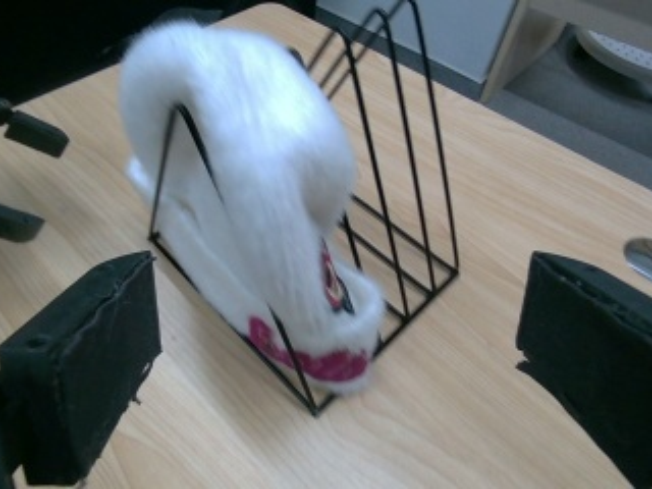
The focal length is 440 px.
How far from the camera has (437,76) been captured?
5.020 ft

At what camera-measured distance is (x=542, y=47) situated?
164.9 cm

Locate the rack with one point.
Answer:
(420, 153)

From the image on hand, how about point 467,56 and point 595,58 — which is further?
point 595,58

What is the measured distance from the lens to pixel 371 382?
0.970ft

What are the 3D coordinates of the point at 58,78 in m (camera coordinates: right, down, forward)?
(-0.872, -0.541, 1.384)

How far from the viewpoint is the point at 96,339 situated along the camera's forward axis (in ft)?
0.22

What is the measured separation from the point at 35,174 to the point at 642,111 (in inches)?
69.91

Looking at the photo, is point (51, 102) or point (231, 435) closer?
point (231, 435)

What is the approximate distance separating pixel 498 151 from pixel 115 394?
1.452ft

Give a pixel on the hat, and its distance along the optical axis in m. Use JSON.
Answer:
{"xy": [247, 161], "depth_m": 0.169}

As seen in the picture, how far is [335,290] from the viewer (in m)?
0.23

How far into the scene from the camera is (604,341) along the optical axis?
73mm

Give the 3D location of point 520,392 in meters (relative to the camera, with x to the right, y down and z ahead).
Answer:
(0.129, 0.098, 0.301)

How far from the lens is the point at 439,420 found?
11.22 inches

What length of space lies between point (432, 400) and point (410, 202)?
173mm

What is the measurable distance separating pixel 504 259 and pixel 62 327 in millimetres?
354

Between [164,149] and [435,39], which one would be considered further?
[435,39]

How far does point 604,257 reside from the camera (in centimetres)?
37.5
